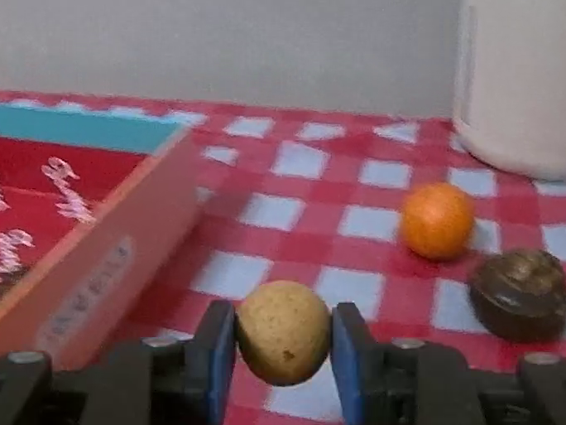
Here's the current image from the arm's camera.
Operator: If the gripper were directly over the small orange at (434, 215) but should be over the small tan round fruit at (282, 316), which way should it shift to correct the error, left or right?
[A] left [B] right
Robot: [A]
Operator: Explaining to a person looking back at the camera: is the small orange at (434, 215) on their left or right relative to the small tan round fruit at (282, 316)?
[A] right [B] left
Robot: [B]
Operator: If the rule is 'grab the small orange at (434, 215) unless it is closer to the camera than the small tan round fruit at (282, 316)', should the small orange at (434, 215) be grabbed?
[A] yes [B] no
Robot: [A]
